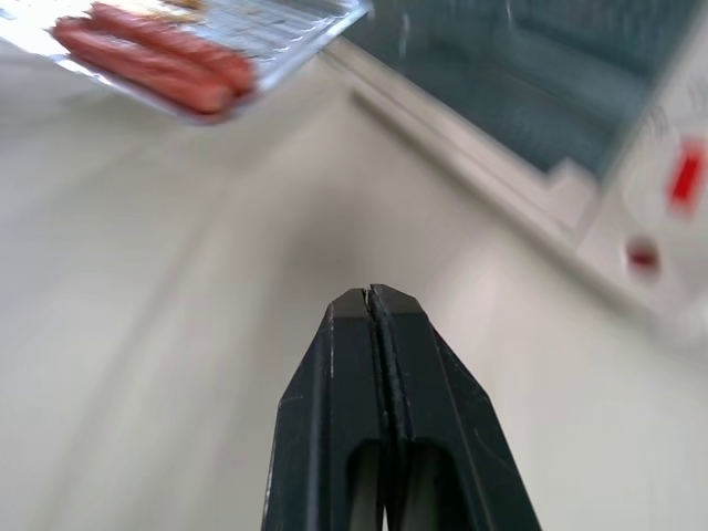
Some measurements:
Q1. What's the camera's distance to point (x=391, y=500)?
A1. 0.063 metres

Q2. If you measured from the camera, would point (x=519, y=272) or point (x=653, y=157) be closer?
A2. point (x=653, y=157)

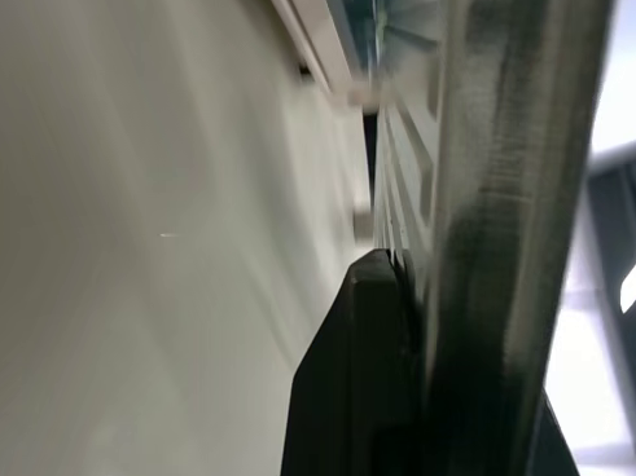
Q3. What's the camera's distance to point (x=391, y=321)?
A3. 0.068 metres

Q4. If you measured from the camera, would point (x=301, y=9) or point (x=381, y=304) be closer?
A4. point (x=381, y=304)

